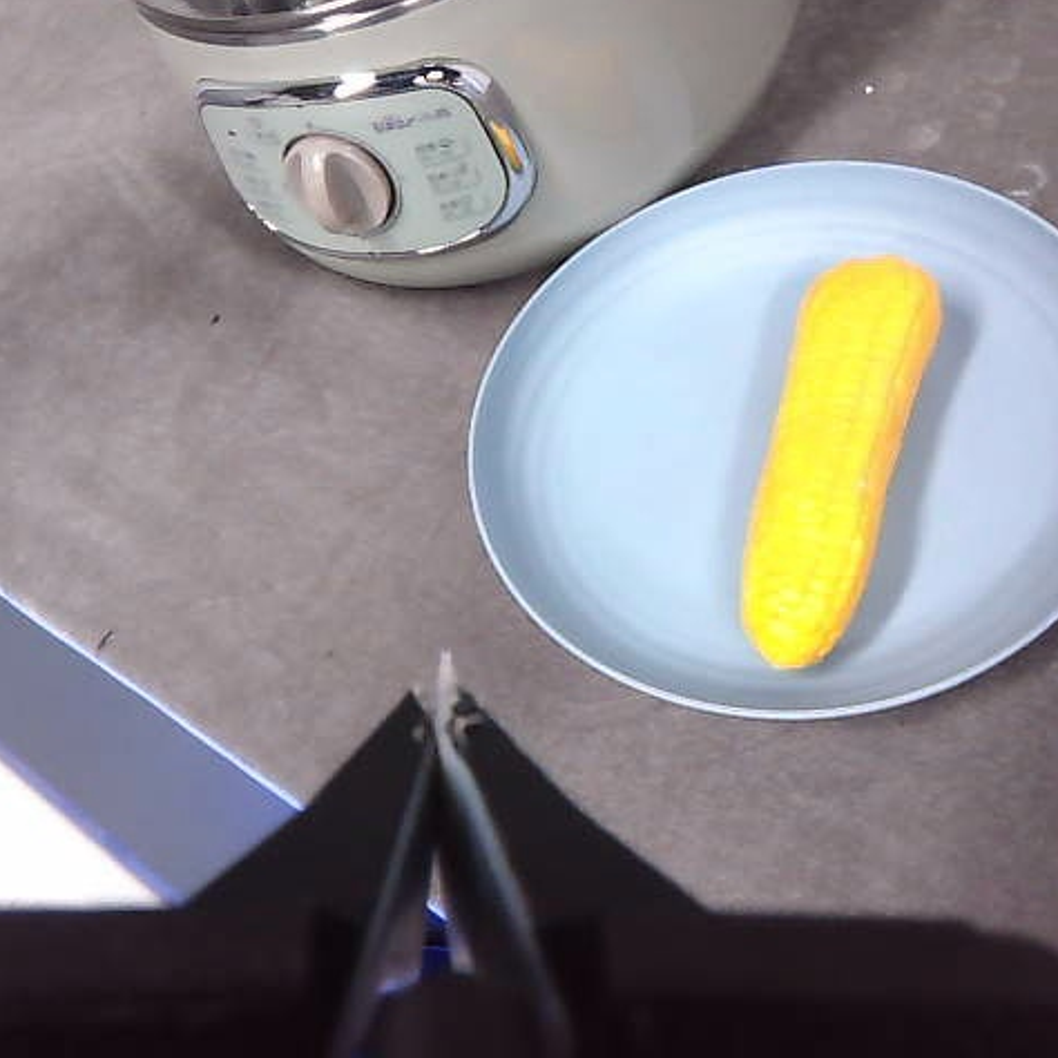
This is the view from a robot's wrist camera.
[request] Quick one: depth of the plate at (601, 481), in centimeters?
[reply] 34.9 cm.
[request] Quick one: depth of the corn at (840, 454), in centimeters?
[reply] 28.5 cm.
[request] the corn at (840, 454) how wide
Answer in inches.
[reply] 1.4 in.
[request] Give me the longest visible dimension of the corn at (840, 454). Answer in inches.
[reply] 5.1 in.
